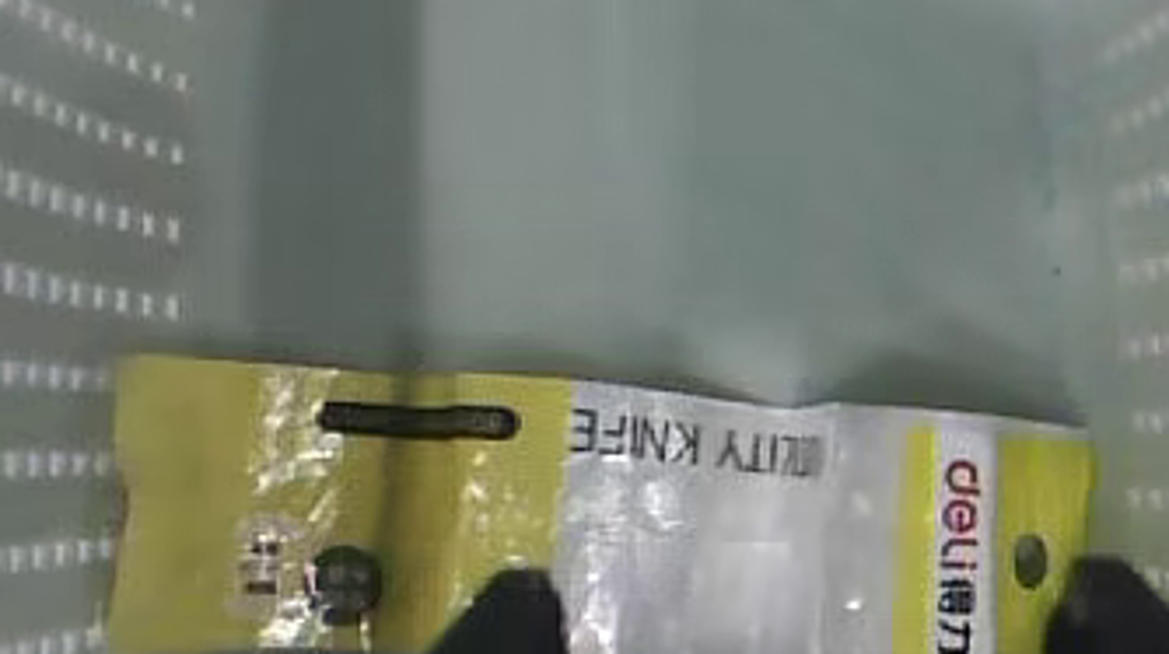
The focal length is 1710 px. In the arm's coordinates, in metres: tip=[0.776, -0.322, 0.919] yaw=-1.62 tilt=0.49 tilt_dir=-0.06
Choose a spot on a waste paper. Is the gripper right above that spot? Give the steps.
Waste paper: pixel (603, 512)
Spot straight below the gripper: (777, 494)
Error right in the picture ≈ -0.023 m
Error up in the picture ≈ -0.002 m
Picture right, in the arm's axes = (cos(yaw), sin(yaw)) = (cos(-1.62), sin(-1.62)) = (-0.049, -0.999)
Picture up, in the arm's axes = (-sin(yaw), cos(yaw)) = (0.999, -0.049)
Move = error right × picture right + error up × picture up = -0.023 × (-0.049, -0.999) + (-0.002) × (0.999, -0.049) = (-0.001, 0.023) m
New position = tip + move = (0.776, -0.322) + (-0.001, 0.023) = (0.775, -0.299) m
Length of the move = √((-0.001)² + 0.023²) = 0.023 m
Lined up (within 0.02 m)? 0.023 ≥ 0.02, so no
